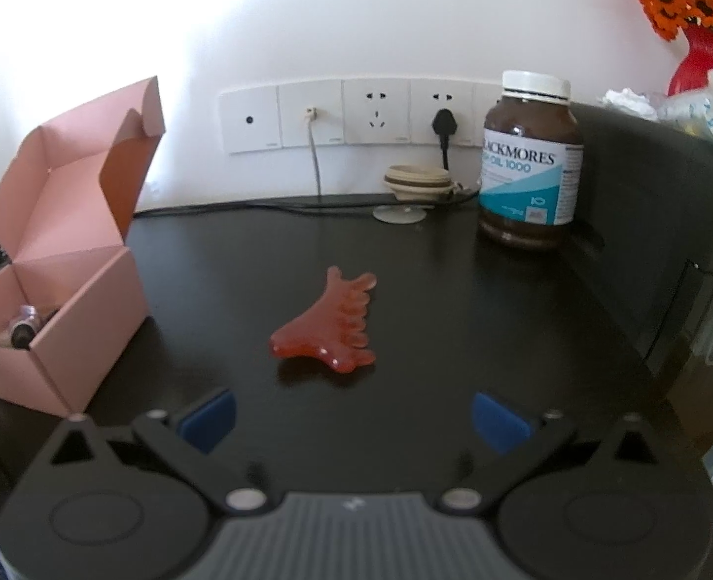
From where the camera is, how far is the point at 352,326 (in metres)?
0.223

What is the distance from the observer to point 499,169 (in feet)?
0.974

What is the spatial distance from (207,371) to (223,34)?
1.482 feet

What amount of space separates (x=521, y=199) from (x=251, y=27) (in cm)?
40.6

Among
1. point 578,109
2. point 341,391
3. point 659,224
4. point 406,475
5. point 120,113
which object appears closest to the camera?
point 406,475

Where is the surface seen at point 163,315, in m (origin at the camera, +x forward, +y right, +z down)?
(0.255, -0.149, 0.018)

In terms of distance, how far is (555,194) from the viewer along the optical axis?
0.279 metres

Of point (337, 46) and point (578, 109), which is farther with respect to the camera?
point (337, 46)

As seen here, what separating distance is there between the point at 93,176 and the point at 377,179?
1.150 ft

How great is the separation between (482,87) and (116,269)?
45.5cm

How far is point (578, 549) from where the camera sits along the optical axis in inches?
1.42

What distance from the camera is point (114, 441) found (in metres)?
0.068

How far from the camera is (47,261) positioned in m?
0.232

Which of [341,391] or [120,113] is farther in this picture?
[120,113]

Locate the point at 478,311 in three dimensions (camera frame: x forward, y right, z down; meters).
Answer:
(0.244, 0.084, 0.014)

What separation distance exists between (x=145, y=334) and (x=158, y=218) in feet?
0.953

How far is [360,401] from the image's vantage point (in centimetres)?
18.2

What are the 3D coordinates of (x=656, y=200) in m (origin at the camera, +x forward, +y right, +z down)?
(0.214, 0.241, -0.075)

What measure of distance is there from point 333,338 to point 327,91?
0.360m

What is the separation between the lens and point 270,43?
39.7 cm

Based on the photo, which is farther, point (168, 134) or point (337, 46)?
point (168, 134)

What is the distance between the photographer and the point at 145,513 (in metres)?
0.044

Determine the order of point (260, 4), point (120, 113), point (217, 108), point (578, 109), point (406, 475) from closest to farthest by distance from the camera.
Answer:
point (406, 475)
point (120, 113)
point (578, 109)
point (260, 4)
point (217, 108)
